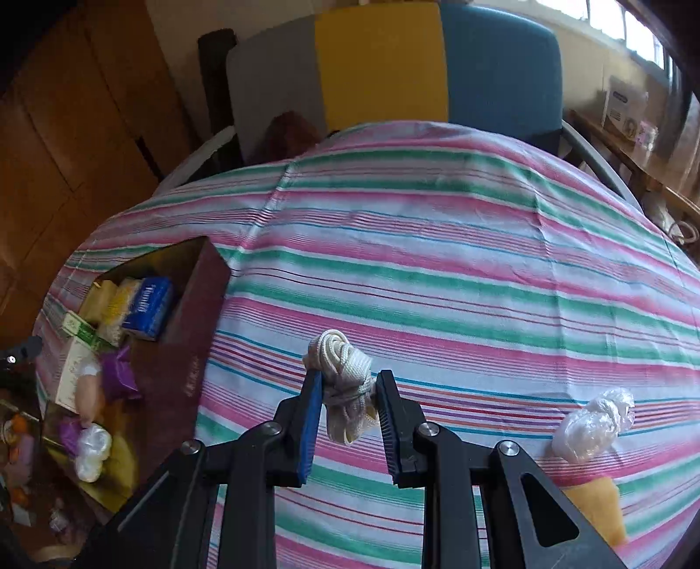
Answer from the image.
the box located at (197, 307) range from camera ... 21.0 centimeters
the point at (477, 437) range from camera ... 15.8 centimeters
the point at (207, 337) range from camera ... 22.1 centimeters
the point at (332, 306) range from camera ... 23.6 centimeters
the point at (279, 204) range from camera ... 34.1 centimeters
